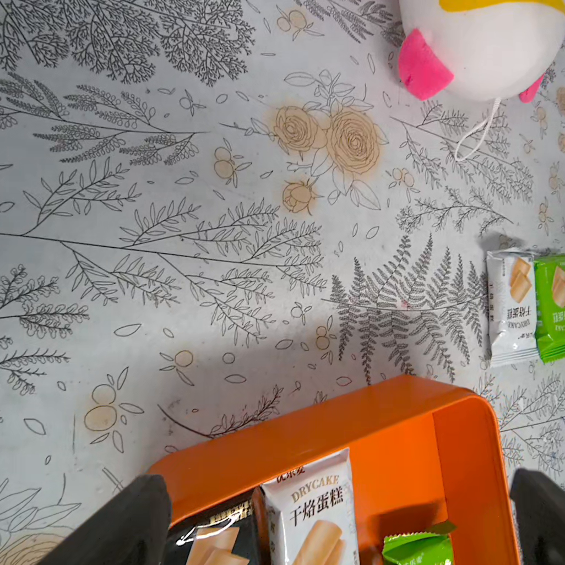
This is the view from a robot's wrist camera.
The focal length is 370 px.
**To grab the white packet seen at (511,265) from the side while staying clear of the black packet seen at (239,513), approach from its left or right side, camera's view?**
right

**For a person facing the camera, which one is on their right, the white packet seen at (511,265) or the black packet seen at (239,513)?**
the black packet

